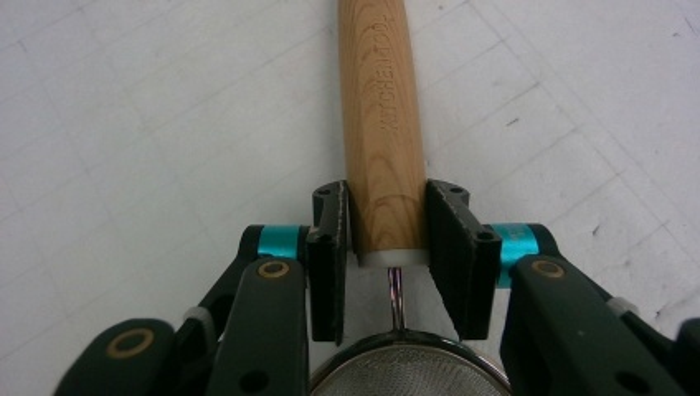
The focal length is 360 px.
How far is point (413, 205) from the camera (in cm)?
8.7
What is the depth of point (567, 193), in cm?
11.2
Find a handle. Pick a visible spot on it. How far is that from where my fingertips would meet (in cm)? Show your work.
Where the fingertips would meet: at (377, 218), depth ≈ 11.2 cm
Handle: at (385, 169), depth ≈ 8.9 cm
Ahead = object depth - fingertip depth = 8.9 - 11.2 = -2.3 cm
Right of the fingertips ≈ 0.0 cm
Down from the fingertips ≈ -1.4 cm
Straight-line distance = √(ahead² + right² + down²) = √((-2.3)² + 0.0² + (-1.4)²) = 2.7 cm
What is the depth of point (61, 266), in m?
0.111
